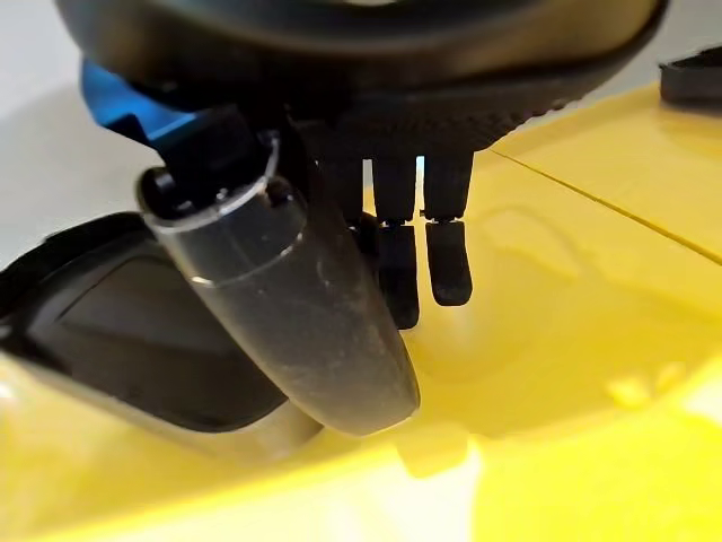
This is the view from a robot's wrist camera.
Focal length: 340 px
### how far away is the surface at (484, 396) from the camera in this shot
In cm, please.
Maybe 15.7 centimeters.

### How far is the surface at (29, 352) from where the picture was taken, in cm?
Approximately 15.0 centimeters.

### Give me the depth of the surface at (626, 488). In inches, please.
4.4 inches, roughly.

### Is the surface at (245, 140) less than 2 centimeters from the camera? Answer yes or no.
No

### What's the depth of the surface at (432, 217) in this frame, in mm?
Close to 130 millimeters.

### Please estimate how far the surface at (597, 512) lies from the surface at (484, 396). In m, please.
Estimated: 0.056 meters.

